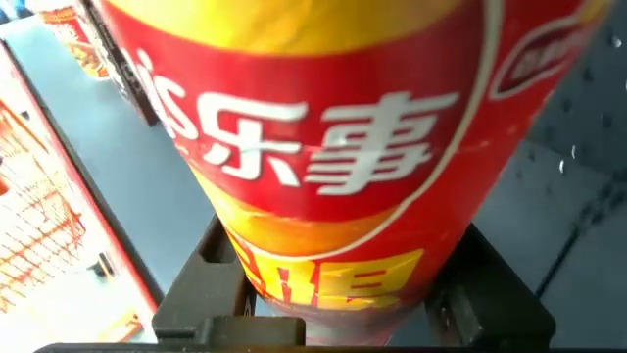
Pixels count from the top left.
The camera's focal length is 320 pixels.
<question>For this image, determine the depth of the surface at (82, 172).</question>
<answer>38.4 cm</answer>
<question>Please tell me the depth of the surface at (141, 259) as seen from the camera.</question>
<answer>29.1 cm</answer>
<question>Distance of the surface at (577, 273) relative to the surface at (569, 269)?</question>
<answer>0.6 cm</answer>
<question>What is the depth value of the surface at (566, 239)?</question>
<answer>27.6 cm</answer>
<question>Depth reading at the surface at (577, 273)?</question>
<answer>25.6 cm</answer>
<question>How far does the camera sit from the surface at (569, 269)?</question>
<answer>25.8 cm</answer>
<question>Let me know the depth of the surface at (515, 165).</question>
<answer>29.1 cm</answer>
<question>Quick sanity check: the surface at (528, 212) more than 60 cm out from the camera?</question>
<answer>no</answer>
